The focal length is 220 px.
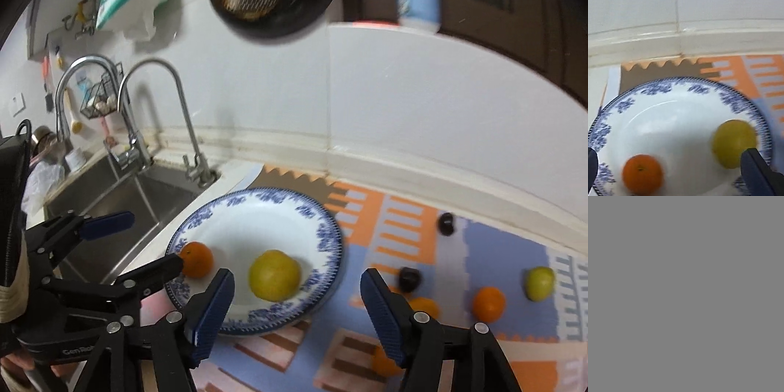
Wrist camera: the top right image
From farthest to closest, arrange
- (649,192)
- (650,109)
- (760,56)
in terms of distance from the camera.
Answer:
(760,56) > (650,109) > (649,192)

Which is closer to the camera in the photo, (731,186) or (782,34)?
(731,186)

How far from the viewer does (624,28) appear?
35.9 centimetres

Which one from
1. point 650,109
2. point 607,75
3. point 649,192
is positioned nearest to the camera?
point 649,192

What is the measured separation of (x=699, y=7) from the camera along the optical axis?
1.164ft

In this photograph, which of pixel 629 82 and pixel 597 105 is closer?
pixel 597 105

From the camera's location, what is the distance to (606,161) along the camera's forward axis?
22.2 cm

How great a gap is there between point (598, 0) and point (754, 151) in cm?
33.5

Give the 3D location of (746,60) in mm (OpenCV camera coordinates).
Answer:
(108, -66, 374)

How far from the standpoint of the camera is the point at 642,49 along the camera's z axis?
376 millimetres

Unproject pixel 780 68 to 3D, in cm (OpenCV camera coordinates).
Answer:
(16.7, -5.0, 36.0)

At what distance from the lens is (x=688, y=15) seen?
1.184 ft

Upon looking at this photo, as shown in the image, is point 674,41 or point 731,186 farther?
point 674,41

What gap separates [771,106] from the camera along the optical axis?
0.294 meters

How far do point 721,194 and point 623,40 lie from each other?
29.4 centimetres

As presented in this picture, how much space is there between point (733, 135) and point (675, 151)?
0.239 feet

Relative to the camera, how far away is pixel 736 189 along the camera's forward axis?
0.643 feet

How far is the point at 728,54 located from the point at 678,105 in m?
0.163

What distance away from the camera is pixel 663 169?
0.735 ft

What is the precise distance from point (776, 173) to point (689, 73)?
10.76 inches

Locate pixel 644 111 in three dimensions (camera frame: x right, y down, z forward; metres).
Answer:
(-0.055, 0.018, 0.285)

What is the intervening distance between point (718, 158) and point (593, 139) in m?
0.145

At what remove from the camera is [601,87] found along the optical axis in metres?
0.335
